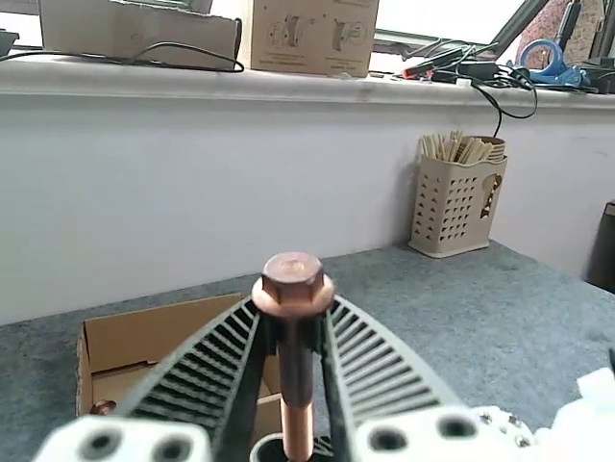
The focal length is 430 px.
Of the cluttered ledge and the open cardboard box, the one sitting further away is the cluttered ledge.
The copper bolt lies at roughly 109 millimeters from the camera.
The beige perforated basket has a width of 142 millimeters.
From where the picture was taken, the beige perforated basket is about 690 millimeters away.
